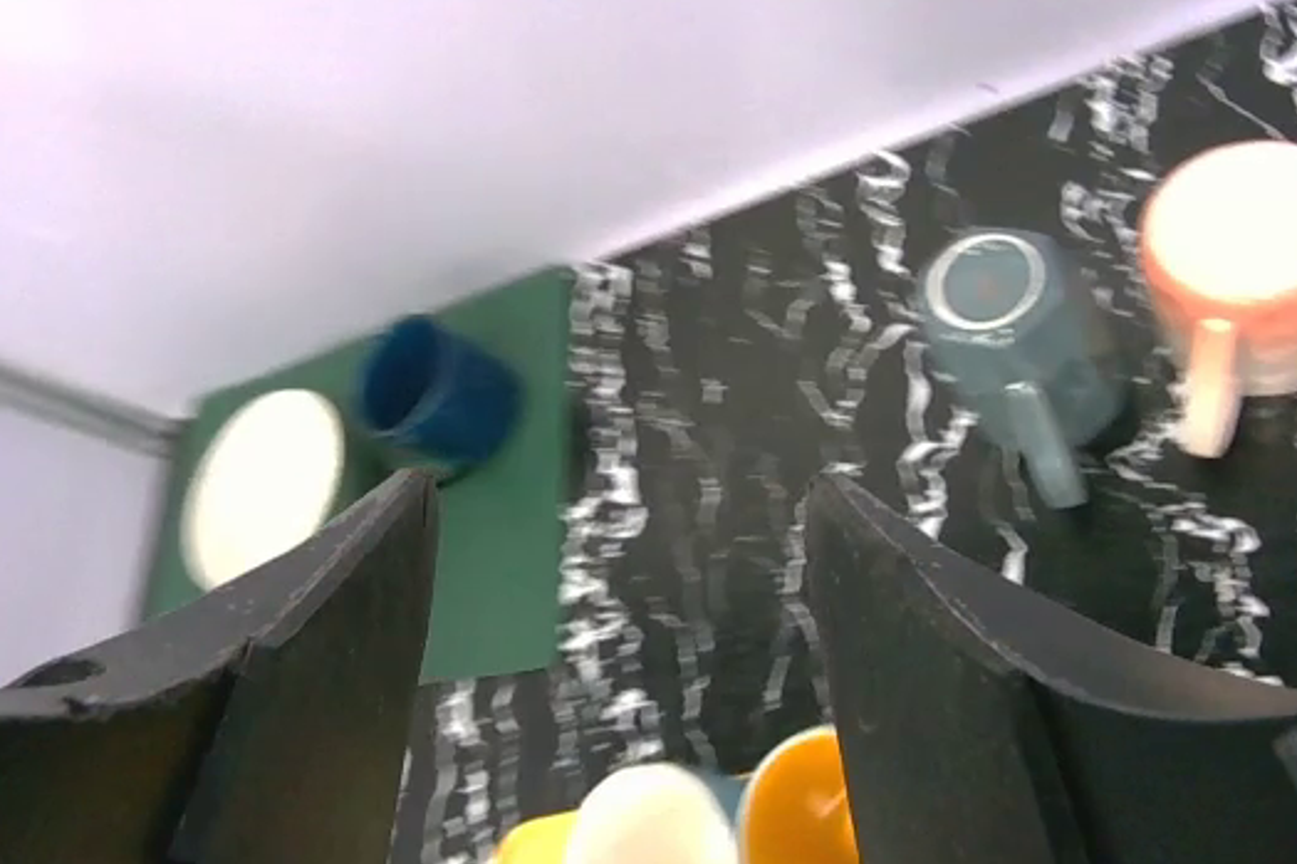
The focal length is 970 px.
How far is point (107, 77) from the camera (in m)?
0.566
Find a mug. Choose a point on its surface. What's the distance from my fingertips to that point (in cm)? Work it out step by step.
Where the fingertips would meet: pixel (619, 496), depth ≈ 14.9 cm
Mug: pixel (1013, 323), depth ≈ 40.6 cm
Forward = object depth − fingertip depth = 40.6 − 14.9 = 25.7 cm
Right of the fingertips ≈ 16.2 cm
Down from the fingertips ≈ -3.9 cm
Distance = √(forward² + right² + down²) = √(25.7² + 16.2² + (-3.9)²) = 30.6 cm
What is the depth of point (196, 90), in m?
0.576
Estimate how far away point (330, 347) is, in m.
0.849
